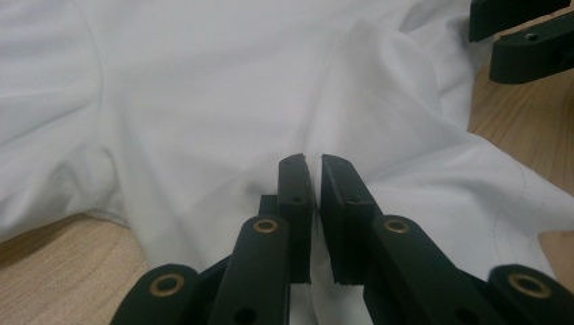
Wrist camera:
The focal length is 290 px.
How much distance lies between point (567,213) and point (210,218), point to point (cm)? 13.9 centimetres
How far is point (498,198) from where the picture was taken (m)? 0.111 metres
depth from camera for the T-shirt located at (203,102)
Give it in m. 0.110 metres
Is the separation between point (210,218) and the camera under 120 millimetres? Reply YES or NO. YES
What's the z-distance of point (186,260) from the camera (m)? 0.084 metres
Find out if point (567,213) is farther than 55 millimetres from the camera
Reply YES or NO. YES
